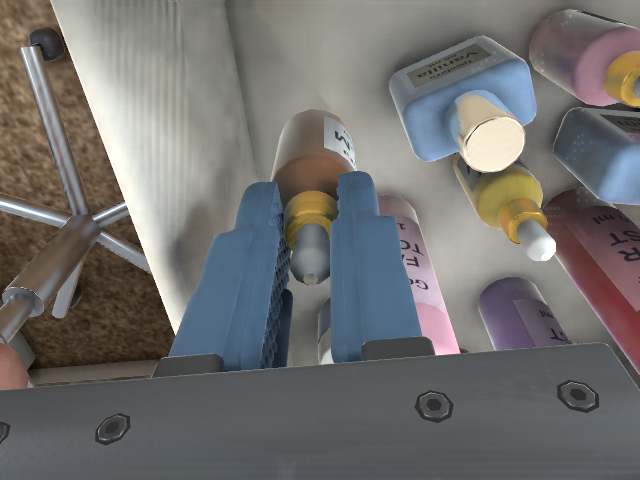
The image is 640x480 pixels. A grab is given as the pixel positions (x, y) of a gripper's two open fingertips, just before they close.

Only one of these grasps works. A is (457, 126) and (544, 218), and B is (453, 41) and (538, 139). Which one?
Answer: B

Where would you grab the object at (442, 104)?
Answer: [[390, 136], [552, 72]]

